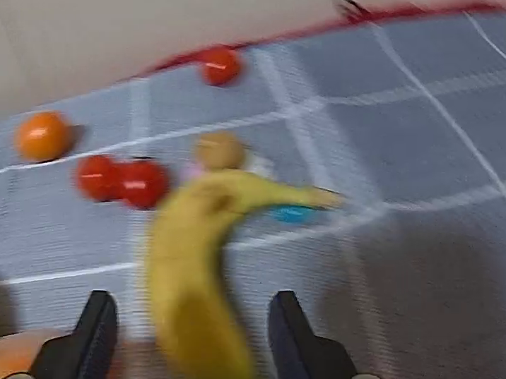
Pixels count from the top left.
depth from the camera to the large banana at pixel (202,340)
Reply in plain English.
The distance from the camera to the large banana at pixel (202,340) is 15.9 centimetres.
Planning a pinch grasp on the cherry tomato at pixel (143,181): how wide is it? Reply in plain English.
To fit around the cherry tomato at pixel (143,181), the fingers should spread 2.7 centimetres.
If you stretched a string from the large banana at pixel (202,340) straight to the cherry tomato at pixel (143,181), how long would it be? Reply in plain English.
In the real scene, the large banana at pixel (202,340) and the cherry tomato at pixel (143,181) are separated by 10.7 centimetres, point to point.
